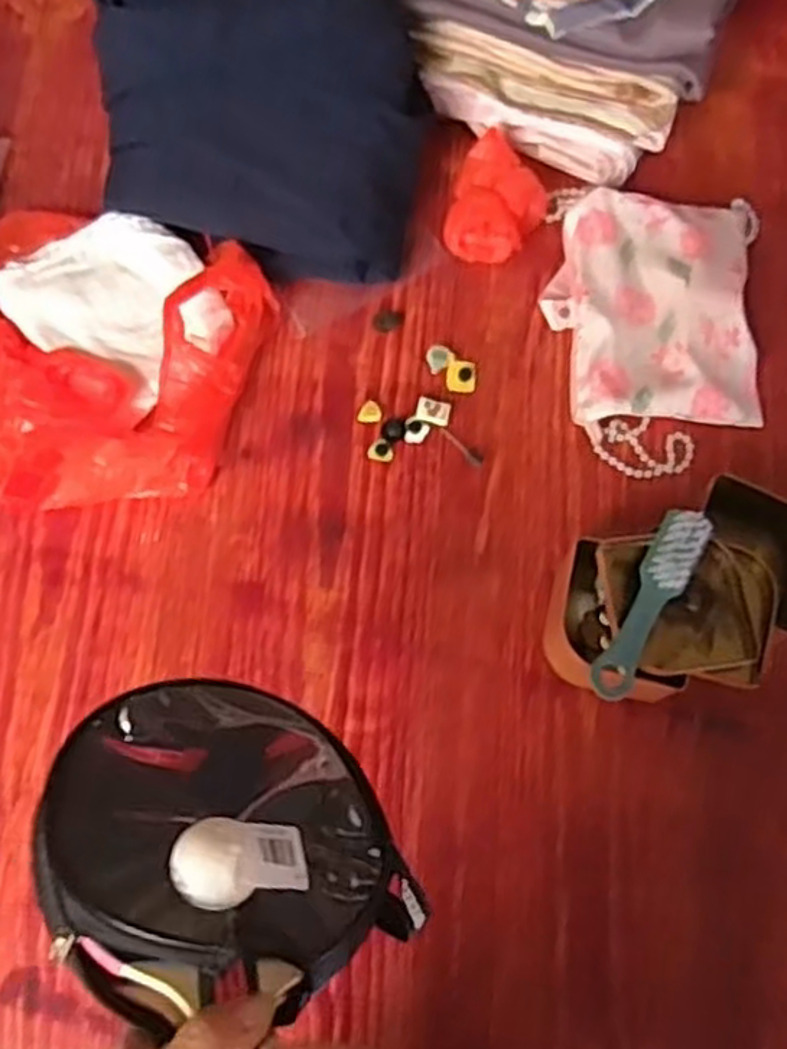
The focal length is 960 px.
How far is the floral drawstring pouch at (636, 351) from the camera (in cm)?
78.1
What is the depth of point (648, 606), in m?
0.643
